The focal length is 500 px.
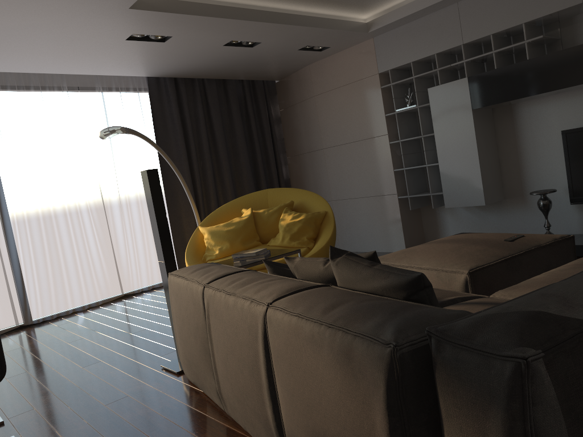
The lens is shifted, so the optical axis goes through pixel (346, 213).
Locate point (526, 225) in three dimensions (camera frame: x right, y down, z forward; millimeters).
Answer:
(1853, 119, 5164)

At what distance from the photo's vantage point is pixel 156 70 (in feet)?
18.3

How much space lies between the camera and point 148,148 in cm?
621

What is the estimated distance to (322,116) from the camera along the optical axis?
6.52 meters

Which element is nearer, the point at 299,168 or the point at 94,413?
the point at 94,413

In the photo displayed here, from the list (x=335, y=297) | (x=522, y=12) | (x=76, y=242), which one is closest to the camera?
(x=335, y=297)

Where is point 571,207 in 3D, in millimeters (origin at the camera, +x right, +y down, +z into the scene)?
(2154, -53, 4801)

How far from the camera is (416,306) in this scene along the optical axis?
4.44 ft

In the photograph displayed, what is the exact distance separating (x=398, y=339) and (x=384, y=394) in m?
0.13

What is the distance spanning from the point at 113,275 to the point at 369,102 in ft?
11.9

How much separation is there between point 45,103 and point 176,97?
1.40m

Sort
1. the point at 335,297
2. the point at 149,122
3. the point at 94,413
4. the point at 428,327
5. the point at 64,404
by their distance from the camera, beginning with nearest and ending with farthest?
the point at 428,327 < the point at 335,297 < the point at 94,413 < the point at 64,404 < the point at 149,122

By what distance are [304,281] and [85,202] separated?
15.0 ft

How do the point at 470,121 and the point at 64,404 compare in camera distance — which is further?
the point at 470,121

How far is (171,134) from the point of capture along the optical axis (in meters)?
6.14

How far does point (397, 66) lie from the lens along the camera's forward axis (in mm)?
5509

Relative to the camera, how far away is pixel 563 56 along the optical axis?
424 cm

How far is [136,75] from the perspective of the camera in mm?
5671

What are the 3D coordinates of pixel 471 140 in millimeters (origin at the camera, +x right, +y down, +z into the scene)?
(1253, -728, 5014)

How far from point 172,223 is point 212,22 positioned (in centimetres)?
265

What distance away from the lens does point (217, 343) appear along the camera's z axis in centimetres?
216

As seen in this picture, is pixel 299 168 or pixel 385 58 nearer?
pixel 385 58

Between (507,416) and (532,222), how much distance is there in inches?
176
